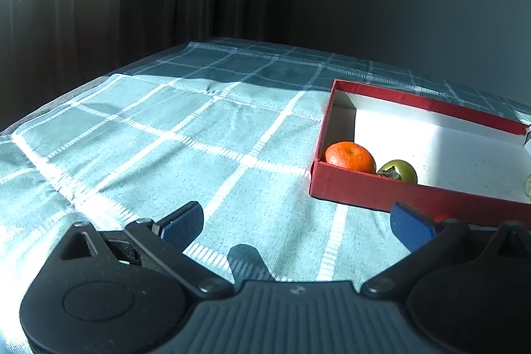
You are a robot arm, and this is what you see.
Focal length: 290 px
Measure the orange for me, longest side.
0.038 metres
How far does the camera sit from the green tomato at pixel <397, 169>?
0.204 metres
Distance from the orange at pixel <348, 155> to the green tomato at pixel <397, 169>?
0.039 metres
